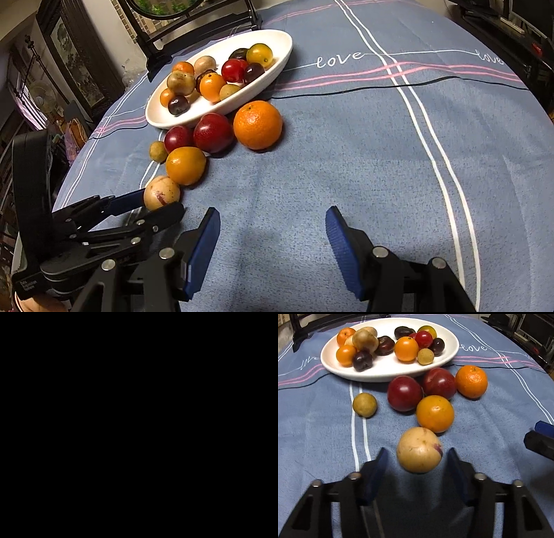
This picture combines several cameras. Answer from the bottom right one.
distance from the mandarin at (471, 381) to the point at (351, 497) (mm)	166
the pale yellow fruit at (419, 450)/the small tan fruit at (364, 404) farther from lens	small tan fruit
nearer to lens (the point at (394, 323) / the mandarin at (471, 381))	mandarin at (471, 381)
